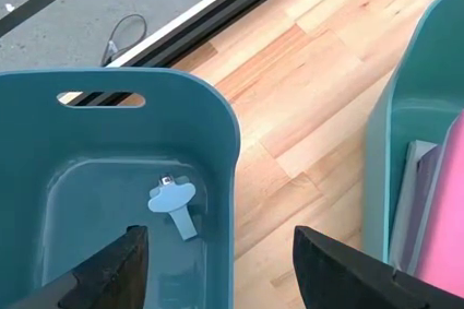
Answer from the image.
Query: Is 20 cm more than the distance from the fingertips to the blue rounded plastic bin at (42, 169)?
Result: No
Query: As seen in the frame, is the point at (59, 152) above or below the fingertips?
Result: Above
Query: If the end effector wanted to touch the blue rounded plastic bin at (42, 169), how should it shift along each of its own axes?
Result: Left: 13.9 cm / down: 3.7 cm / forward: 19.1 cm
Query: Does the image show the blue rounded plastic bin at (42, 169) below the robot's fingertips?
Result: No
